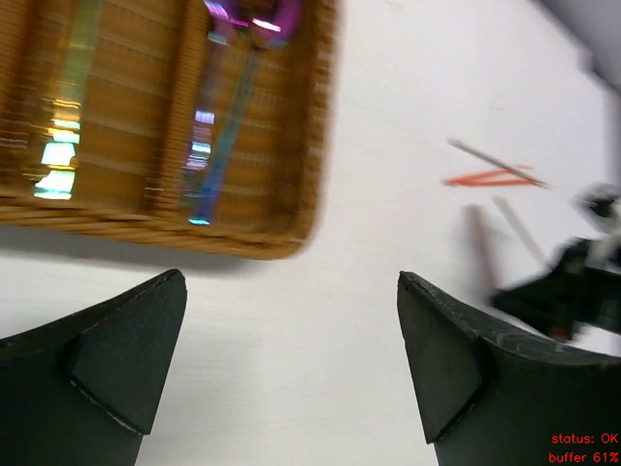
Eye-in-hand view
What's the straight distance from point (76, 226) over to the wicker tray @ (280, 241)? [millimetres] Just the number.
117
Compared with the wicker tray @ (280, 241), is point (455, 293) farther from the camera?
yep
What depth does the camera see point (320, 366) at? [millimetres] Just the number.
336
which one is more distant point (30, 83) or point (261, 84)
point (261, 84)
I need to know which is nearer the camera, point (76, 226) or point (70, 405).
point (70, 405)
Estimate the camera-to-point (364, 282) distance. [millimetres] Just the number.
370
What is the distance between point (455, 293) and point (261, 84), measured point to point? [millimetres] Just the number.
315
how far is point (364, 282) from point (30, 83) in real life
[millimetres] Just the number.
298
